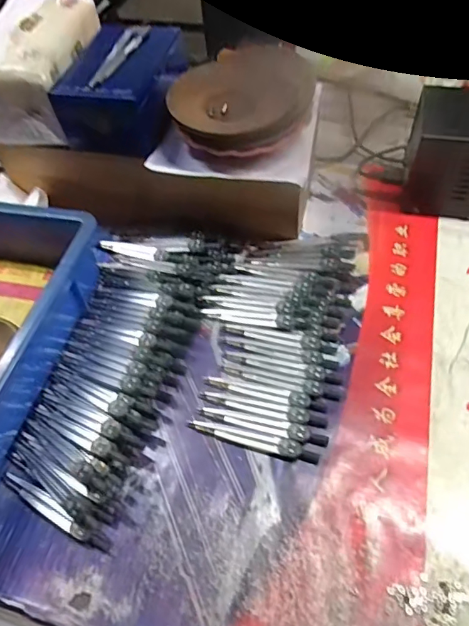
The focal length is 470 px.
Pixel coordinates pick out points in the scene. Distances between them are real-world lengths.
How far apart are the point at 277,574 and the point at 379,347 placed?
0.21 meters

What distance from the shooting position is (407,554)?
13.34 inches

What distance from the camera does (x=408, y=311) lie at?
461 mm

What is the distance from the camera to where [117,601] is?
1.091ft

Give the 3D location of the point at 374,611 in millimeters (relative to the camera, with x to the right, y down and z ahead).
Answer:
(95, 203, 320)

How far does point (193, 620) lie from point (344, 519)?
0.13 m

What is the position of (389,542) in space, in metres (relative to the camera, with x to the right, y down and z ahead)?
(0.113, 0.168, 0.345)

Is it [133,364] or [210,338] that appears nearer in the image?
[133,364]

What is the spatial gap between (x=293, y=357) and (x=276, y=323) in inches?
1.49

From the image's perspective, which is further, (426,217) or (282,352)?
(426,217)

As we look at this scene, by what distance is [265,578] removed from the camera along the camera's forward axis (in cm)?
33.6

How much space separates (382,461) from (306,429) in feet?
0.21

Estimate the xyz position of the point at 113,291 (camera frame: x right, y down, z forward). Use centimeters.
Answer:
(-12.6, -2.2, 48.9)

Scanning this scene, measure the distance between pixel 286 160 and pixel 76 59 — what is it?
0.772 feet

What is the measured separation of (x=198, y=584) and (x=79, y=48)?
1.639 ft

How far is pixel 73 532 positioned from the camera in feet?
1.16

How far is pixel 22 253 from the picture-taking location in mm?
619

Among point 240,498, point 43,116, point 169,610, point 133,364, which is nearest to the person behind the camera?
point 169,610

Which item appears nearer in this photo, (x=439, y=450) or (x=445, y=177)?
(x=439, y=450)

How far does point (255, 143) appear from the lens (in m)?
0.45

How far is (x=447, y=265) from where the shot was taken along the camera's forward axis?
0.48m

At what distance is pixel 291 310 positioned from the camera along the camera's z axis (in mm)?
455

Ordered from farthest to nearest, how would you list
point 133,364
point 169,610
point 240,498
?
point 133,364 → point 240,498 → point 169,610
